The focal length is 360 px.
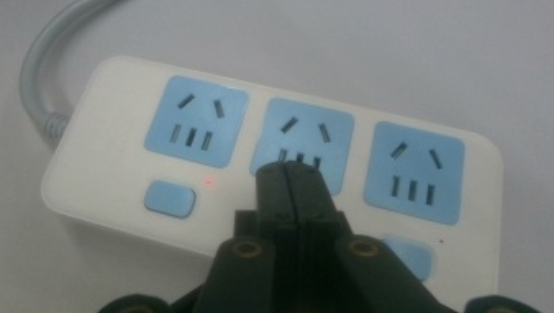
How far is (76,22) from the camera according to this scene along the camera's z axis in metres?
0.186

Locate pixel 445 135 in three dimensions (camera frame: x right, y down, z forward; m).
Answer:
(0.064, -0.008, 0.140)

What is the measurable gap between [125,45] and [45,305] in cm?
13.0

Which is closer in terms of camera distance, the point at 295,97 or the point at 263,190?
the point at 263,190

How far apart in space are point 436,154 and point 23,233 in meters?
0.175

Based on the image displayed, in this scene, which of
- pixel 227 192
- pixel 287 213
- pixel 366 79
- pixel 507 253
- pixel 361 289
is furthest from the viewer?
pixel 366 79

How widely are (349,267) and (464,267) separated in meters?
0.078

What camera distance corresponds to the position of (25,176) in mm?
157

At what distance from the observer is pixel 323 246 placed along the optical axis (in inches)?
3.09

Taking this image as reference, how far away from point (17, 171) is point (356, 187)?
15.2 centimetres

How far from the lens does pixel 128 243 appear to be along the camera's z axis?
0.148 metres

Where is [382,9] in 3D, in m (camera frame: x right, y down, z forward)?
(0.057, -0.080, 0.199)

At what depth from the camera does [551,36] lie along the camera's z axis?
197 mm

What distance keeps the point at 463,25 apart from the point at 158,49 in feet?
0.531

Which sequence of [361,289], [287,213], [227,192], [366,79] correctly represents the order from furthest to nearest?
[366,79], [227,192], [287,213], [361,289]

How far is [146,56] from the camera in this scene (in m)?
0.183

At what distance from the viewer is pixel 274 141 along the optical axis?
136mm

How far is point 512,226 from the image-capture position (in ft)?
0.523

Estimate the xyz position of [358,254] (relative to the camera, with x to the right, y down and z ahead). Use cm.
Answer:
(1.6, 1.9, 7.0)

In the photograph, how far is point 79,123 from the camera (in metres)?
0.136

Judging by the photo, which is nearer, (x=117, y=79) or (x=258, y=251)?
(x=258, y=251)

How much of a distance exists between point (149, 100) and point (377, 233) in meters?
0.100

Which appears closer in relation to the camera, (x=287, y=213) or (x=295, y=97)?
(x=287, y=213)
